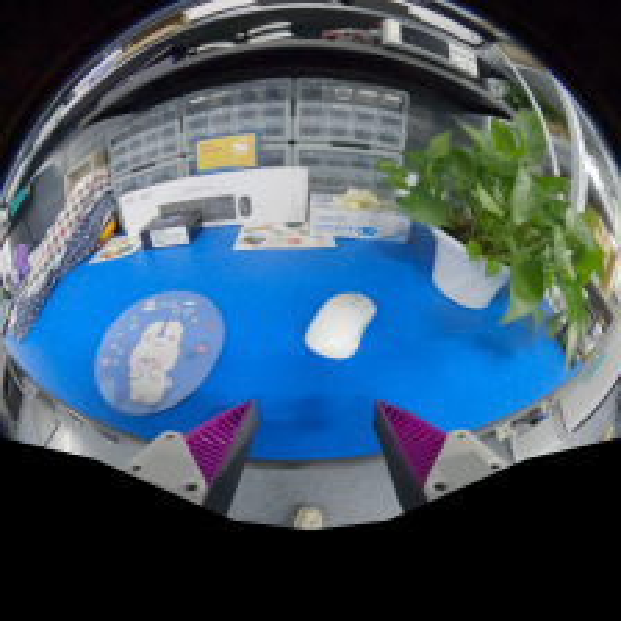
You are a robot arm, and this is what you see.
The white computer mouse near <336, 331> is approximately 0.06 m in width.
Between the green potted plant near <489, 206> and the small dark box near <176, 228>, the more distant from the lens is the small dark box.
